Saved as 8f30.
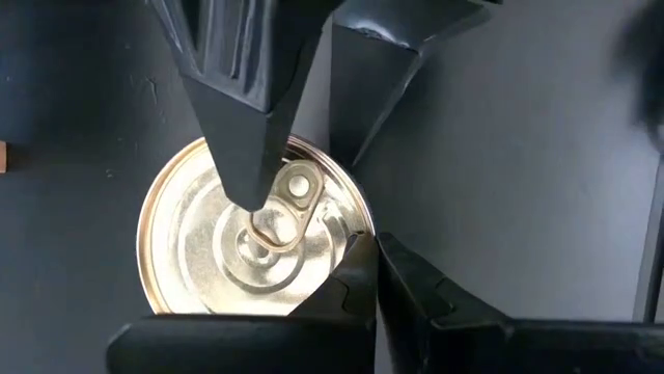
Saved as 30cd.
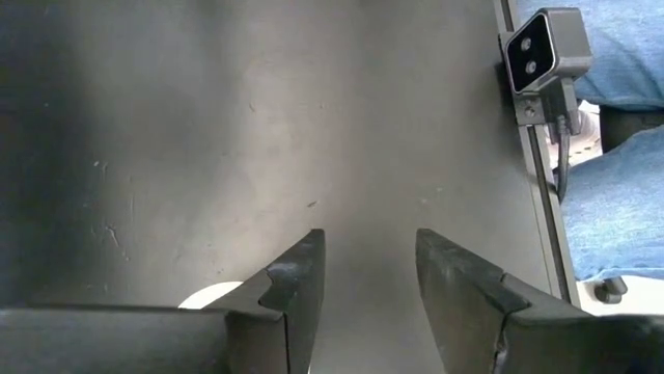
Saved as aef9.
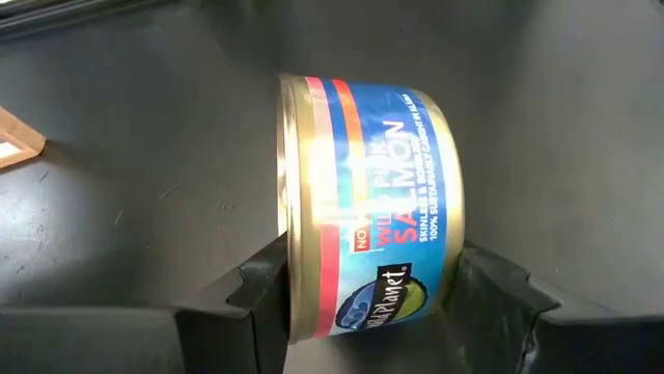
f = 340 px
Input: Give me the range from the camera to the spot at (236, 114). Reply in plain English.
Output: The spot at (236, 114) sits 25.2 centimeters from the camera.
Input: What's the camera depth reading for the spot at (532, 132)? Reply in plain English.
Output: The camera is separated from the spot at (532, 132) by 18.8 centimeters.
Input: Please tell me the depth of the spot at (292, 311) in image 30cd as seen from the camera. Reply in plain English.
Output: The spot at (292, 311) in image 30cd is at a depth of 6.5 centimeters.
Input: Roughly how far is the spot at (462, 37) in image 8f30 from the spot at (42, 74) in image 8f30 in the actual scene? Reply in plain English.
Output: A straight line from the spot at (462, 37) in image 8f30 to the spot at (42, 74) in image 8f30 would be 25.8 centimeters long.
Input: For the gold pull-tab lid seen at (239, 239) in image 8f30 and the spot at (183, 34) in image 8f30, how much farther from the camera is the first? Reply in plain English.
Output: From the viewpoint, the gold pull-tab lid seen at (239, 239) in image 8f30 is farther than the spot at (183, 34) in image 8f30 by approximately 4.9 centimeters.
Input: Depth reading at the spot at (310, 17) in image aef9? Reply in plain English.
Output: From the lens, the spot at (310, 17) in image aef9 is about 30.6 centimeters away.
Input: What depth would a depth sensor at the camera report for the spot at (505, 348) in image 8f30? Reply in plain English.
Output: Along the camera's viewing axis, the spot at (505, 348) in image 8f30 is 3.6 centimeters out.
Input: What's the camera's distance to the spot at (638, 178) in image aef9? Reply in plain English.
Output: The camera is separated from the spot at (638, 178) in image aef9 by 16.1 centimeters.
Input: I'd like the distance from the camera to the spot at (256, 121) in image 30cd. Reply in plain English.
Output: Seen from the camera, the spot at (256, 121) in image 30cd lies at a depth of 25.3 centimeters.
